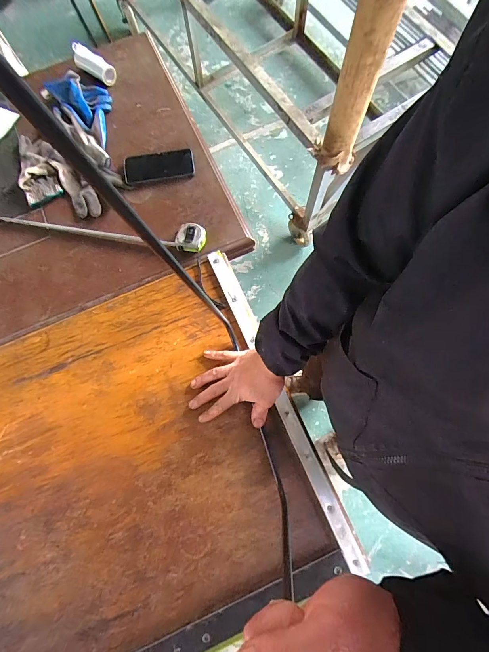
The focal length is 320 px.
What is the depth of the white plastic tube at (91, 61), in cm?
80.0
